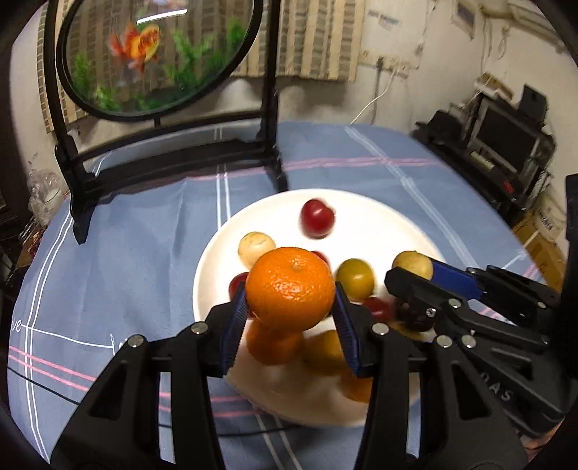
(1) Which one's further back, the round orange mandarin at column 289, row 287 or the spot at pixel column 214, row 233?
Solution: Looks like the spot at pixel column 214, row 233.
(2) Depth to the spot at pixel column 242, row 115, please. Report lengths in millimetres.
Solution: Roughly 295 millimetres from the viewpoint.
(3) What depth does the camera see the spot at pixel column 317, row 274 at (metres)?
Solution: Estimated at 0.103 metres.
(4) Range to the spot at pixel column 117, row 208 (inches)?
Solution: Roughly 10.8 inches from the viewpoint.
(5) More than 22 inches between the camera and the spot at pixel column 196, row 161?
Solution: no
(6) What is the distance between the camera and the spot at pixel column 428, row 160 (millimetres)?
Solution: Around 433 millimetres.
